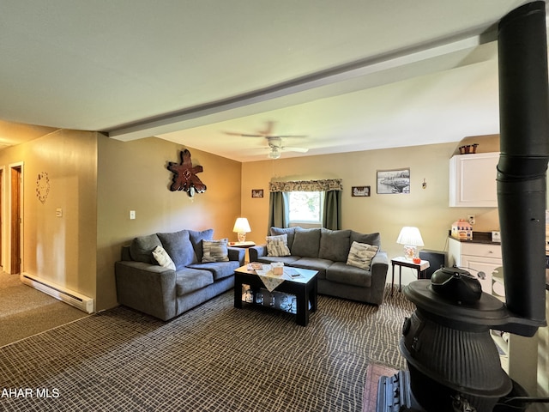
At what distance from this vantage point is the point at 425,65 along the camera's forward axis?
4.69 feet

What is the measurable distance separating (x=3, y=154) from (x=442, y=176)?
321 inches

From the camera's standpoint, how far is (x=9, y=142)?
392cm

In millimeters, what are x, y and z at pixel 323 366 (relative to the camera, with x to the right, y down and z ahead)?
(427, 1393, 1928)

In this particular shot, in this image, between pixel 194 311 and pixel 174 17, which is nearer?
pixel 174 17

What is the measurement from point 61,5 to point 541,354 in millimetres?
2925

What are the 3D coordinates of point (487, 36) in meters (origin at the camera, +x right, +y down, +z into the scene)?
(1.18, -0.94, 1.24)

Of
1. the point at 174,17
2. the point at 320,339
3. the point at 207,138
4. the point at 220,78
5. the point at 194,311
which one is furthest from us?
the point at 207,138

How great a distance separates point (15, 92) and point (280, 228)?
391cm

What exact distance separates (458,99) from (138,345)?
4011 millimetres

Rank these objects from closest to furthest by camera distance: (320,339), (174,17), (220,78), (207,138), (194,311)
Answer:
(174,17), (220,78), (320,339), (194,311), (207,138)

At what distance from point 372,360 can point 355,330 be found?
0.51 metres

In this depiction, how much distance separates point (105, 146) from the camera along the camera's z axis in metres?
2.93

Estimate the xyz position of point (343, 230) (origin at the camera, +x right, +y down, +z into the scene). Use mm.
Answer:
(1299, 460, 4188)

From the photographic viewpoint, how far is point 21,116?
7.50 ft

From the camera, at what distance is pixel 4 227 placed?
14.1 feet

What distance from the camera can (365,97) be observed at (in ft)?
7.14

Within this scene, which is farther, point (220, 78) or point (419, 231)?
point (419, 231)

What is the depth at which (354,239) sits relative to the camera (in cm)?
382

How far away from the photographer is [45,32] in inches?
47.0

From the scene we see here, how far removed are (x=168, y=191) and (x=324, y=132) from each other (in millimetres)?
2732

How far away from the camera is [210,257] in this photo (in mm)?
3654

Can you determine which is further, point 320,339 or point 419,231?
point 419,231
